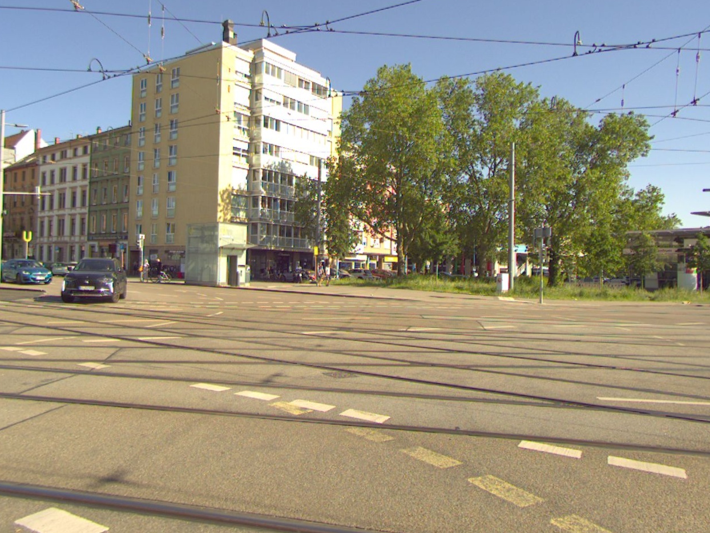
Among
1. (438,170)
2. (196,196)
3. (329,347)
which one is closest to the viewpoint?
(329,347)

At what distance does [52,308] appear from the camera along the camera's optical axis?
1469 cm

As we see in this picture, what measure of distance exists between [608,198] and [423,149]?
19064 mm

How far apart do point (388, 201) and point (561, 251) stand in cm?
1991

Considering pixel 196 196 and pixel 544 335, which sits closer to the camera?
pixel 544 335

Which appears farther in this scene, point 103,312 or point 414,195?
point 414,195

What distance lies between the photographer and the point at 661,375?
8.55 metres

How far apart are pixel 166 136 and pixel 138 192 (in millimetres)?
7327

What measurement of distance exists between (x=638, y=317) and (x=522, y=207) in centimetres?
3334

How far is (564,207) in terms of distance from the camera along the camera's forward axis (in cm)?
5379

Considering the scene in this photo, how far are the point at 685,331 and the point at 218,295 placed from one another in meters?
15.7

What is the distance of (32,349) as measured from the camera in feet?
26.3

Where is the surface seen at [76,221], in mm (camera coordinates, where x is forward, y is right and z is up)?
(69459, -36204, 5620)

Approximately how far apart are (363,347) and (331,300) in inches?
473

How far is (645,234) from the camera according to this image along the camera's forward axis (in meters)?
59.5

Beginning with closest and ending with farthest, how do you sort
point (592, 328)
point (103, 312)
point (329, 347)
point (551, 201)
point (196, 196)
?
point (329, 347) → point (103, 312) → point (592, 328) → point (196, 196) → point (551, 201)

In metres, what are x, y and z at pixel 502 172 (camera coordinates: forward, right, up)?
(50.23, 12.58, 7.85)

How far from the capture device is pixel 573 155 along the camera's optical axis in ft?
193

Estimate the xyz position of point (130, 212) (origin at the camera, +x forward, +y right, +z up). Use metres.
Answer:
(62.28, -25.86, 5.98)

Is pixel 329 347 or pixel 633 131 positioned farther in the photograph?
pixel 633 131

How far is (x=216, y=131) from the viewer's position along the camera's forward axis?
2141 inches

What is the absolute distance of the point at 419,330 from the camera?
12.9m

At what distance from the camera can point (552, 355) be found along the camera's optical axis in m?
10.2
